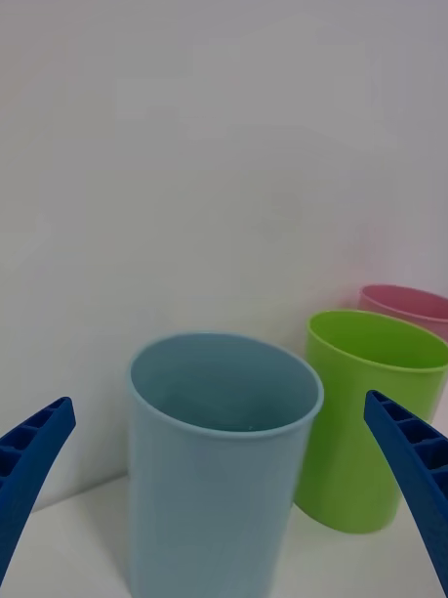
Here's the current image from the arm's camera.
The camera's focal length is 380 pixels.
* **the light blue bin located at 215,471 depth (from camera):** 26 centimetres
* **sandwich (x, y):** No sandwich in this image
